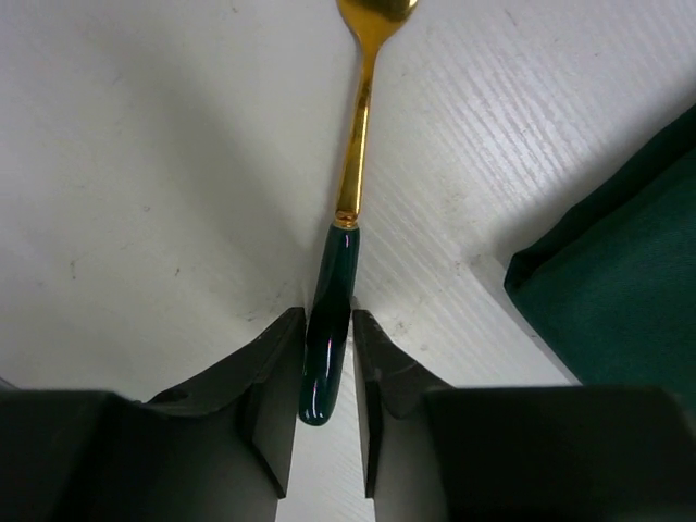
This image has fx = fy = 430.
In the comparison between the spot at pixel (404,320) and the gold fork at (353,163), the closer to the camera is the gold fork at (353,163).
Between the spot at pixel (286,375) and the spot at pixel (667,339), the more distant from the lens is the spot at pixel (667,339).
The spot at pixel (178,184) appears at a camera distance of 13 cm.
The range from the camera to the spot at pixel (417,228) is 14 cm.
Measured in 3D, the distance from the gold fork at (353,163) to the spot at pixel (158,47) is 6 cm.
